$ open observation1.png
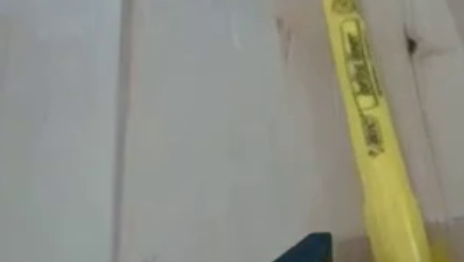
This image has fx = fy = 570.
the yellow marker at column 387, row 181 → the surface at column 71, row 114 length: 8cm.
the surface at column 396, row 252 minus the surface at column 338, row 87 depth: -3cm.
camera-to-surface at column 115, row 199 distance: 14cm.
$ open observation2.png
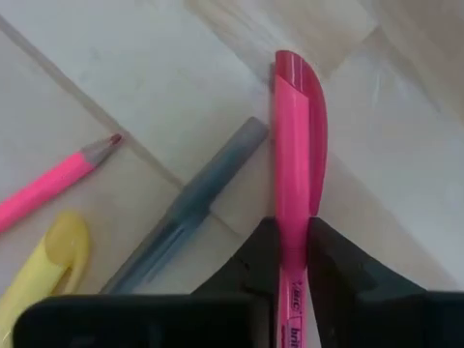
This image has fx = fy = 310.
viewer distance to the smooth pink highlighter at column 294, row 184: 9cm.
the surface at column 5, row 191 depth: 9cm.
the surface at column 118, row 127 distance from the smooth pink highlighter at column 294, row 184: 5cm.
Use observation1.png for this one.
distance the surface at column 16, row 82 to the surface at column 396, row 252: 11cm.
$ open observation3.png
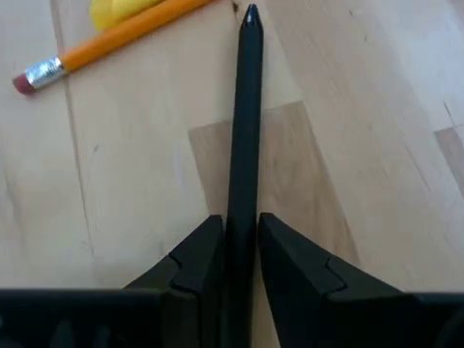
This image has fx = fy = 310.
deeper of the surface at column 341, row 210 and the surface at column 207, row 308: The surface at column 341, row 210.
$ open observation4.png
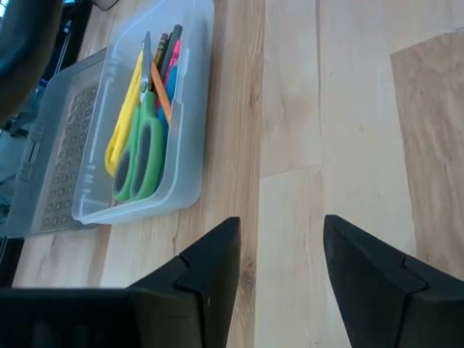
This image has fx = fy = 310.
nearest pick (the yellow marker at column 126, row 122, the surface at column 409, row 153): The surface at column 409, row 153.
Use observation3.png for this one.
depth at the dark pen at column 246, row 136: 11cm.
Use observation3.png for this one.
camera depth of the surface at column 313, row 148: 11cm.
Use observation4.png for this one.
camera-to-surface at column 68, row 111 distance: 45cm.
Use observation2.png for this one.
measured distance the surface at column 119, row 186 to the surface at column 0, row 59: 5cm.
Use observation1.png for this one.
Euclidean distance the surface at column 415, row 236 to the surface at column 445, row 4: 7cm.
